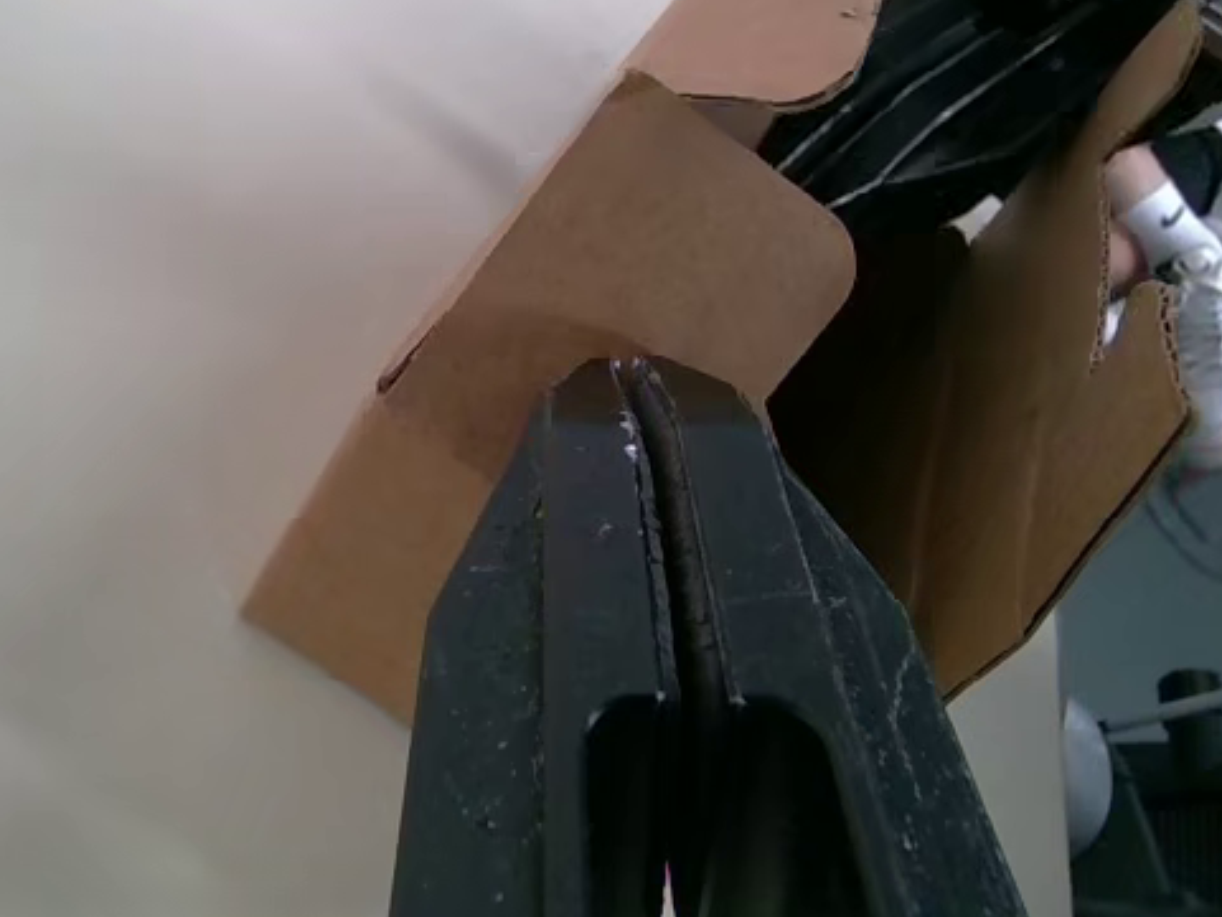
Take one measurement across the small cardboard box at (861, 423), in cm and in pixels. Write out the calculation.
Real span ≈ 6.5 cm
Opposite edges: (543, 176), (1067, 583)
Apparent span = √((1067 − 543)² + (583 − 176)²) = 663 px
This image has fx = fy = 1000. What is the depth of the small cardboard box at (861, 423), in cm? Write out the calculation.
Depth = focal length × real span / apparent span = 1000 × 6.5 / 663 = 9.8 cm
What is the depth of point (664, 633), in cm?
6.1
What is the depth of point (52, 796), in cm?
11.5
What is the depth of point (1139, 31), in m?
0.150
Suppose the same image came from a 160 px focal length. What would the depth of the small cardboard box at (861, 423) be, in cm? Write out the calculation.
Depth = focal length × real span / apparent span = 160 × 6.5 / 663 = 1.6 cm
